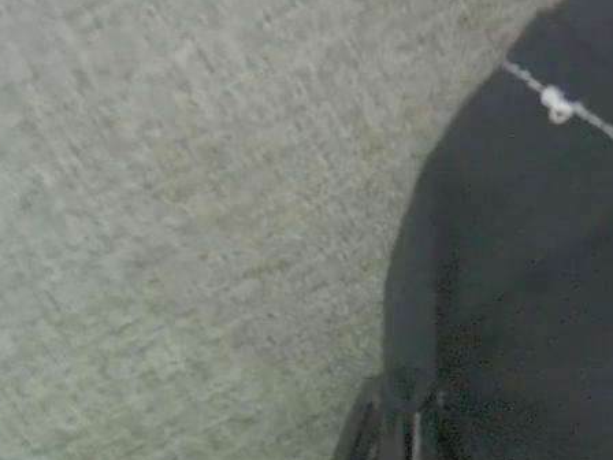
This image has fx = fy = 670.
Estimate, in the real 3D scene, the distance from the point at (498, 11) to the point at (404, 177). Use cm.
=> 2.7 cm
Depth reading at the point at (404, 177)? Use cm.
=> 9.1 cm
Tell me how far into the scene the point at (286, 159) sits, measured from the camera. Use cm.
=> 9.1 cm
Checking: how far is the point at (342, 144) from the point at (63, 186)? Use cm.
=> 3.5 cm
